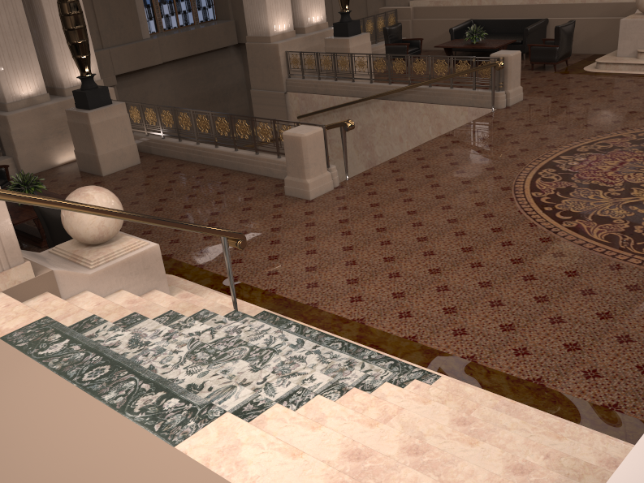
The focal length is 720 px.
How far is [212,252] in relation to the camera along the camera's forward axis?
25.5 ft

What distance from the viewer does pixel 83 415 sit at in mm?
3512

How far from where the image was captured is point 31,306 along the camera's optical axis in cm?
507

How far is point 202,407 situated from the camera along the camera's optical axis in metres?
3.48

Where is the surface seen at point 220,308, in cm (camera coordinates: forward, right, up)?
(590, -84, -55)

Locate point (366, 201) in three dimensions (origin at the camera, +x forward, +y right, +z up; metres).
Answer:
(8.74, 0.54, 0.47)

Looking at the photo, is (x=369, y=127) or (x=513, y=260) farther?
(x=369, y=127)

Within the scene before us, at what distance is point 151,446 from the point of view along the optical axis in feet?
10.6

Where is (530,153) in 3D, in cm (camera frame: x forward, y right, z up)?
(980, 279, 117)

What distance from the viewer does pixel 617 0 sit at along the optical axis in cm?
1487

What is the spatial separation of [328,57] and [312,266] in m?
8.12

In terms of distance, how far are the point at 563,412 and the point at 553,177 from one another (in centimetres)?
476

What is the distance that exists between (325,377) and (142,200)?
6.07 metres

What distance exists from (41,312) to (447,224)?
457cm

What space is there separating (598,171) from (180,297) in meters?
5.49

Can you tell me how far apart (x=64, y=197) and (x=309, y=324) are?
4157 millimetres

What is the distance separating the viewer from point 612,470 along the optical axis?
3732 millimetres

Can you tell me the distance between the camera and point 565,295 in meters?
6.14

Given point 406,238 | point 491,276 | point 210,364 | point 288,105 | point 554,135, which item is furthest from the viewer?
point 288,105

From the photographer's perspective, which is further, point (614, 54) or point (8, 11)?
point (614, 54)

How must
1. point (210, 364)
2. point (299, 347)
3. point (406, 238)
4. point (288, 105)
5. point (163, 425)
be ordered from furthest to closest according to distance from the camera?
point (288, 105) → point (406, 238) → point (299, 347) → point (210, 364) → point (163, 425)

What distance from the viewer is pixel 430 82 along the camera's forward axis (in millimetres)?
12546

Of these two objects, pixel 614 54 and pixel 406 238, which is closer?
pixel 406 238
